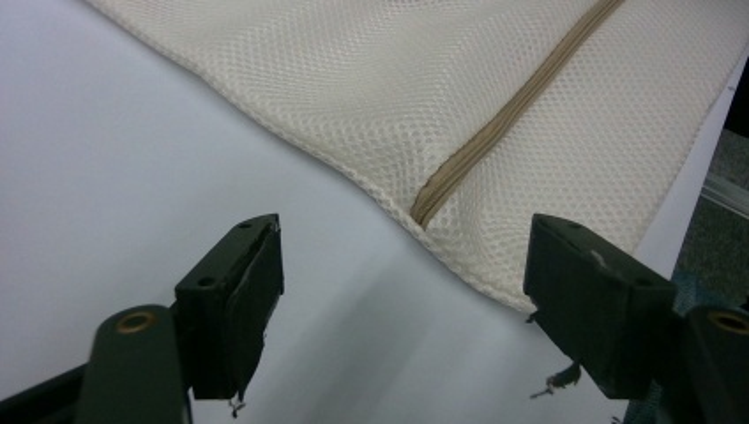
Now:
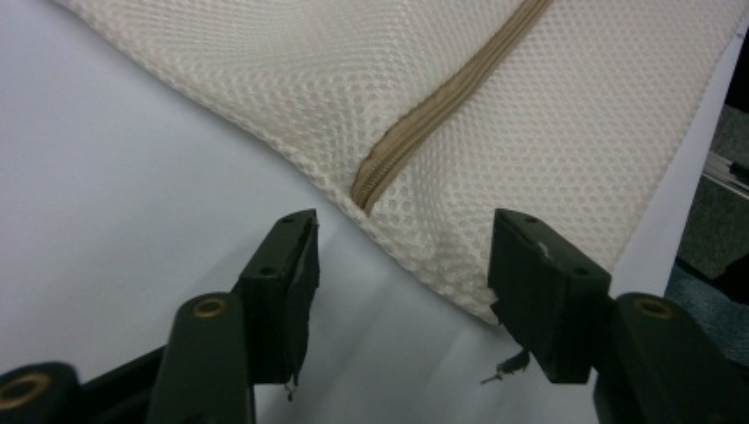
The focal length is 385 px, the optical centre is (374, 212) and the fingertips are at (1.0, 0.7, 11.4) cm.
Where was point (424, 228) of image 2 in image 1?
[467, 240]
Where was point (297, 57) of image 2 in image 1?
[369, 109]
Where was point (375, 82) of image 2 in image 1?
[430, 129]
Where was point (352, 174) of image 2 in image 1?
[413, 198]
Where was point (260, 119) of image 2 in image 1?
[340, 155]
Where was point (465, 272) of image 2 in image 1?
[500, 274]
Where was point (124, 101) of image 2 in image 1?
[231, 137]
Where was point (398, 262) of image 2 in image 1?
[446, 265]
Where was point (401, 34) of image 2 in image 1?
[448, 92]
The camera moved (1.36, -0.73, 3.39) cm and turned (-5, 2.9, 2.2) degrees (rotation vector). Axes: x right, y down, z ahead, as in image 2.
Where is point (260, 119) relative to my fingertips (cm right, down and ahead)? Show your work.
Match in image 1: (340, 155)
Lens distortion: small
Corrected for the turn = (340, 155) rotated by (5, -2.9, -2.2) degrees = (317, 121)
Shift in x = 317 - 260 = 57 px
Pixels from centre = 317 - 374 = -57 px
Depth = (focal length * move right - pixels from centre * move ahead) / shift = (385 * 1.36 - (-57) * 3.39) / 57 = (523.6 - (-193.23)) / 57 = 716.83 / 57 = 12.6 cm
Right of the camera = (x - centre x) * depth / focal length = (260 - 374) * 12.6 / 385 = -3.7 cm
Down from the camera = (y - centre y) * depth / focal length = (119 - 212) * 12.6 / 385 = -3.0 cm
Offset = (right, down, depth) - fingertips = (-3.7, -3.0, 12.6) - (1.0, 0.7, 11.4) = (-4.7, -3.7, 1.2) cm
Would the fingertips close on that exact spot? no
